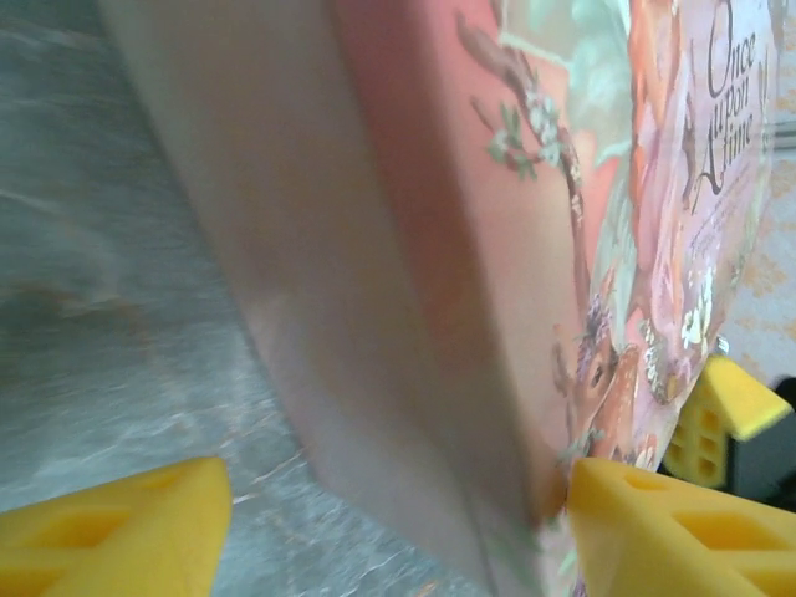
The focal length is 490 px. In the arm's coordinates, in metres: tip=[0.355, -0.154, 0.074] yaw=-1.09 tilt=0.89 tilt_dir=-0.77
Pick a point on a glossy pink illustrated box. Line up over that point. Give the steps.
Glossy pink illustrated box: pixel (479, 210)
Going straight down, the gripper lands at: (227, 397)
Gap right in the picture ≈ -0.008 m (as if seen from straight overhead; perspective puts the point's pixel right of the landing spot)
Gap up in the picture ≈ 0.052 m
Picture right, in the arm's axes = (cos(yaw), sin(yaw)) = (cos(-1.09), sin(-1.09)) = (0.462, -0.887)
Picture up, in the arm's axes = (-sin(yaw), cos(yaw)) = (0.887, 0.462)
Move = gap right × picture right + gap up × picture up = -0.008 × (0.462, -0.887) + 0.052 × (0.887, 0.462) = (0.042, 0.031) m
New position = tip + move = (0.355, -0.154) + (0.042, 0.031) = (0.397, -0.123) m
Distance to move = √(0.042² + 0.031²) = 0.052 m
Lined up to begin with (within 0.02 m)? 0.052 ≥ 0.02, so no
